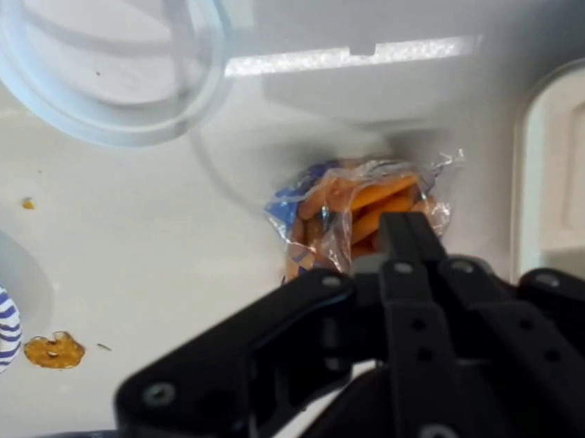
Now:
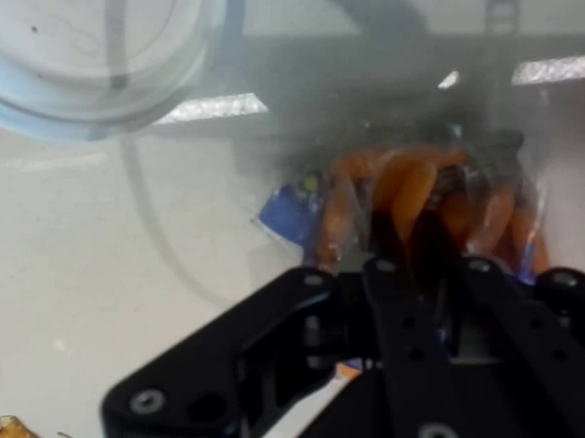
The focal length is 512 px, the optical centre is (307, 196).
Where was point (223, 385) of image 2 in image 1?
on the gripper
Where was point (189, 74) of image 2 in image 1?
[199, 104]
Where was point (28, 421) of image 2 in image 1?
[75, 336]
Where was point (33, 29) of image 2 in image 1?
[97, 74]
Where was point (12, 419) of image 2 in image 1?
[64, 334]
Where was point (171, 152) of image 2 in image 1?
[185, 150]
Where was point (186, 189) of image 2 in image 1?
[195, 174]
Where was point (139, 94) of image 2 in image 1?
[166, 115]
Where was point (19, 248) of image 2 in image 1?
[77, 212]
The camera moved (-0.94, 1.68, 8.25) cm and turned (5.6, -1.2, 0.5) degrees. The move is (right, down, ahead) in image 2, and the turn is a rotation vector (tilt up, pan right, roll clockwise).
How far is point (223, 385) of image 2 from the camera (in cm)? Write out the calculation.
Same point in image 1: it moves with the camera, so can't triangulate
Depth ≈ 8.8 cm
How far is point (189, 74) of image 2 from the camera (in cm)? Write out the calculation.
Same point in image 1: (199, 104)
Lens distortion: small
With the camera's turn undone = (199, 104) rotated by (-5.6, 1.2, -0.5) degrees = (211, 156)
Parallax in y = 156 − 74 = 82 px
Pixels from centre = 156 − 196 = -40 px
Depth = (focal length × move down − pixels from centre × move ahead) / parallax = (512 × 1.68 − (-40) × 8.25) / 82 = (860.16 − (-330)) / 82 = 1190.16 / 82 = 14.5 cm
